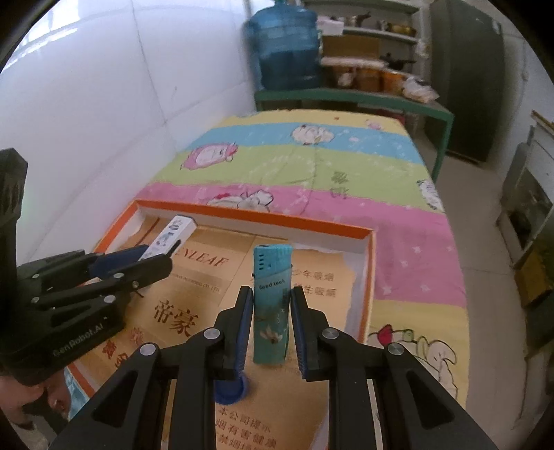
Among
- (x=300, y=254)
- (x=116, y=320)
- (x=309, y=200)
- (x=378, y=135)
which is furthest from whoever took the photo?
(x=378, y=135)

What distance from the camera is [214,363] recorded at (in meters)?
0.064

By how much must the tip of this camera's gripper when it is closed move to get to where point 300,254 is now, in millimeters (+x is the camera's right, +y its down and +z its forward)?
(24, -20, 68)

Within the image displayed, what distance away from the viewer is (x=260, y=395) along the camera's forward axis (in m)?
0.120

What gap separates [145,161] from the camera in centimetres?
35.3

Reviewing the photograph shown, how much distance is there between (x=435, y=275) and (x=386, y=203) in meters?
0.108

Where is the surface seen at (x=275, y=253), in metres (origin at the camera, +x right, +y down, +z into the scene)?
(0.001, 0.009, 0.111)

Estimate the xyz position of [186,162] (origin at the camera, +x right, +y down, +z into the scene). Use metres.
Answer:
(-0.172, -0.148, 0.380)

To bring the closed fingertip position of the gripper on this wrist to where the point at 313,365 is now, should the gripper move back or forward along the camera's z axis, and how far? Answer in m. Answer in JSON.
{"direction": "back", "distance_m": 0.067}

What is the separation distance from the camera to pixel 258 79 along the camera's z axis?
72.6 centimetres

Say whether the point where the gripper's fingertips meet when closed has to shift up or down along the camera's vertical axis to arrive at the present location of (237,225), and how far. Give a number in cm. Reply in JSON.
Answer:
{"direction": "up", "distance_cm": 4.9}

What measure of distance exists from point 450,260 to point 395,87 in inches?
31.48

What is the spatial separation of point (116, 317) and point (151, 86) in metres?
0.449

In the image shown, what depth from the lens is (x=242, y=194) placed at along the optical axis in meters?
0.275

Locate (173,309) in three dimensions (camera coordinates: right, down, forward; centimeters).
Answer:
(-8.9, 6.6, 16.9)

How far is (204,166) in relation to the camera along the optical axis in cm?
35.1

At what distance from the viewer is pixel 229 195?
27.7 centimetres

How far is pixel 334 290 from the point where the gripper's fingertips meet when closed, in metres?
0.063

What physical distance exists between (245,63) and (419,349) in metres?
0.917

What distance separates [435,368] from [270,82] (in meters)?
0.970

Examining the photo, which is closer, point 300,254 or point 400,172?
point 300,254

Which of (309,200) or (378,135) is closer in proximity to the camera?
(309,200)

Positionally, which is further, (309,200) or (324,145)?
(324,145)

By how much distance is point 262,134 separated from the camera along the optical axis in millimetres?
408

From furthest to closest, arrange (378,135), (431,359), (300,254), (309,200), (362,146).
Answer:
1. (378,135)
2. (362,146)
3. (309,200)
4. (300,254)
5. (431,359)

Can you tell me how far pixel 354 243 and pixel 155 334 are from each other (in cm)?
19.5

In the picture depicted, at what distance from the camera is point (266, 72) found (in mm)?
695
